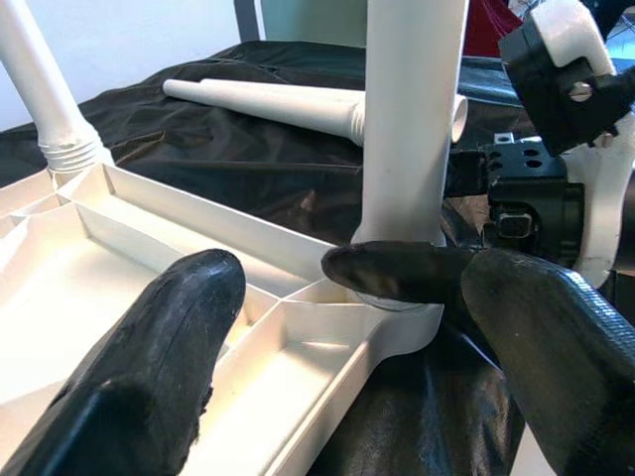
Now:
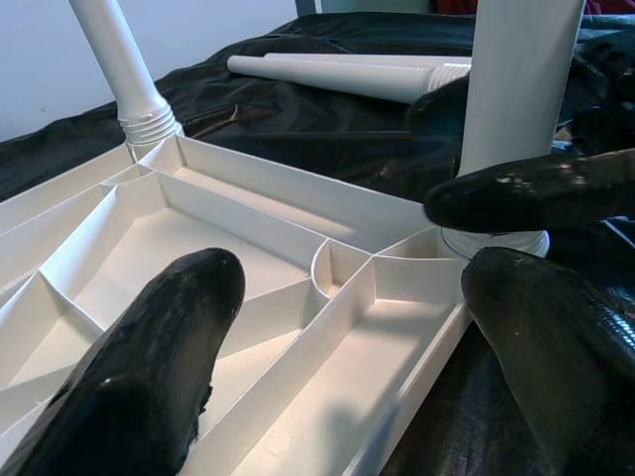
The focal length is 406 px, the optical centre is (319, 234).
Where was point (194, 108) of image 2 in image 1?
[125, 131]
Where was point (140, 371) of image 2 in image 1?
on the gripper
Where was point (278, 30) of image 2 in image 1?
[219, 54]
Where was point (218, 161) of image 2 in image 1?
[143, 190]
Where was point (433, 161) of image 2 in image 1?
[351, 194]
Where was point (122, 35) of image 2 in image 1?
[41, 61]
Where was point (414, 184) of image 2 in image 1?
[332, 217]
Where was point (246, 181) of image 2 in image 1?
[170, 211]
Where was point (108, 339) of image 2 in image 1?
on the gripper
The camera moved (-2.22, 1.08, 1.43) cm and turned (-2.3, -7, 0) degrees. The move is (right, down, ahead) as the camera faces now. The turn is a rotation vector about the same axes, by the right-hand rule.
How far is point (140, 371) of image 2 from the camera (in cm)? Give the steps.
Match in image 1: it moves with the camera, so can't triangulate
Depth by eye ≈ 6.0 cm
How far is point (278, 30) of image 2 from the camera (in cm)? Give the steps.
Match in image 1: (219, 54)
Lens distortion: small
Corrected for the turn = (219, 54) rotated by (2.3, 7, 0) degrees = (269, 38)
Parallax in x = 269 − 278 = -9 px, too small to triangulate
Depth by eye ≈ 82.9 cm
